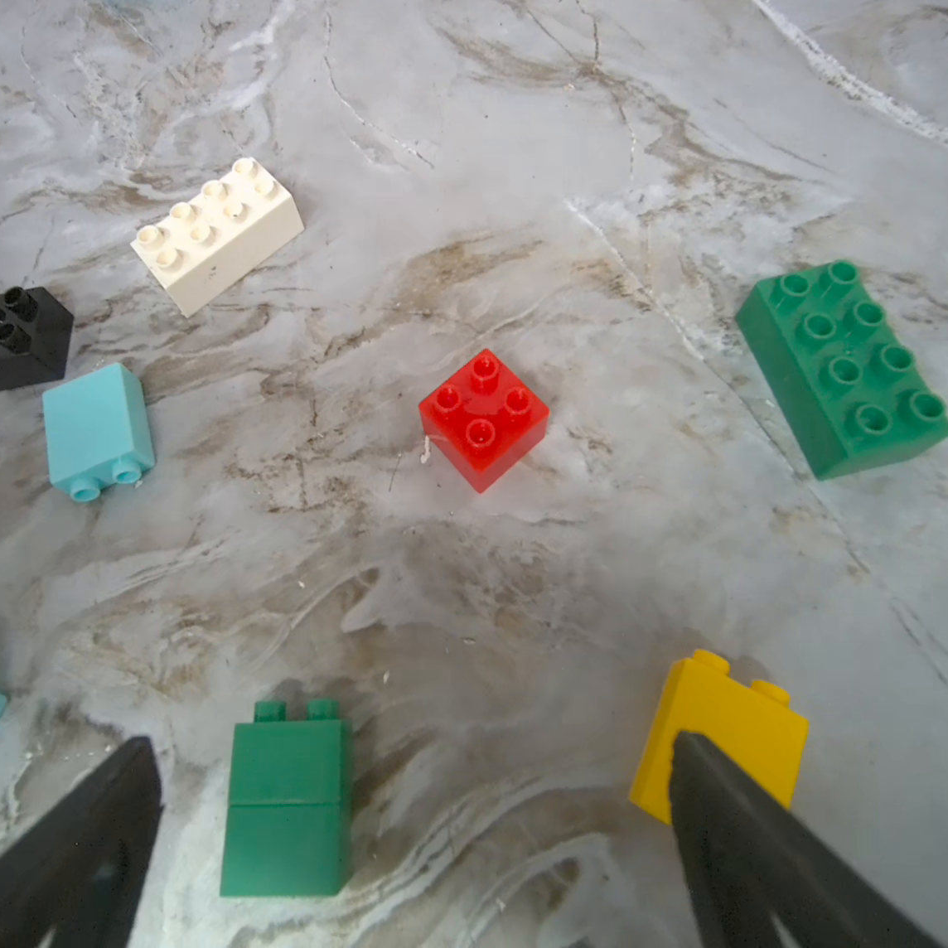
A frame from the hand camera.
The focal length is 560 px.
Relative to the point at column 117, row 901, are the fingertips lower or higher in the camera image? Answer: Higher.
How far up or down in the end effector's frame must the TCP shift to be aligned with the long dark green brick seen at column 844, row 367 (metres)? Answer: Up: 0.031 m.
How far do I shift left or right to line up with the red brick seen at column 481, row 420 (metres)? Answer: Right: 0.019 m.
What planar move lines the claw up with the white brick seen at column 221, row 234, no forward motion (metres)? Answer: Left: 0.083 m; up: 0.058 m.
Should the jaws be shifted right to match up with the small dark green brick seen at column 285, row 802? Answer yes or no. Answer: No.
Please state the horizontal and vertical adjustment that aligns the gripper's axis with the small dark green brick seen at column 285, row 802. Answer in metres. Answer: Left: 0.037 m; down: 0.060 m.
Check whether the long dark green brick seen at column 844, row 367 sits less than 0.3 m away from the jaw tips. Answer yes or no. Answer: Yes.
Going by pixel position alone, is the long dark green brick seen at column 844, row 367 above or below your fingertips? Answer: Above.
